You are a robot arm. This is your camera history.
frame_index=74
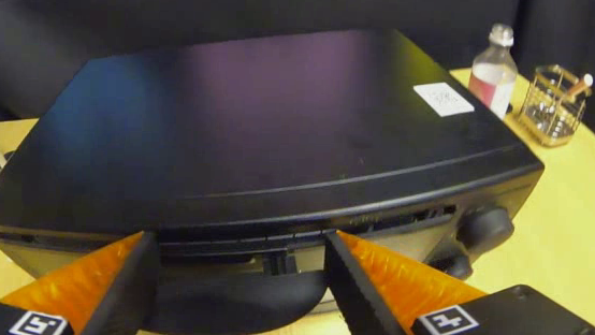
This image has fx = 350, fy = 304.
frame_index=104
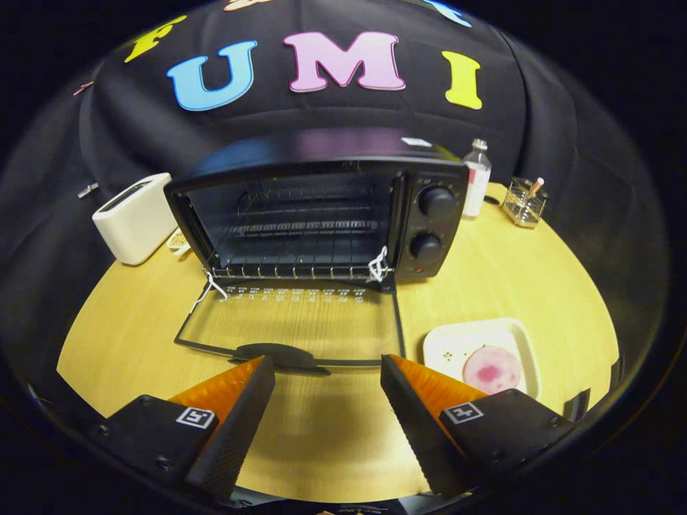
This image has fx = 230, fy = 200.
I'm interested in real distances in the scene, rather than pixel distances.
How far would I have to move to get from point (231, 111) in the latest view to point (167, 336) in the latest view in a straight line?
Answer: 29.3 inches
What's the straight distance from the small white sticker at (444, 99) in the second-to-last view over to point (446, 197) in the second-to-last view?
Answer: 3.8 inches
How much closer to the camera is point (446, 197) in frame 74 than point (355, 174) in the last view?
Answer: 1.7 inches
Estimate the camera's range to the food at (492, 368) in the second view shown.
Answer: 8.1 inches
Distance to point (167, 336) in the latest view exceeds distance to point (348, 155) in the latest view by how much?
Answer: 2.3 inches
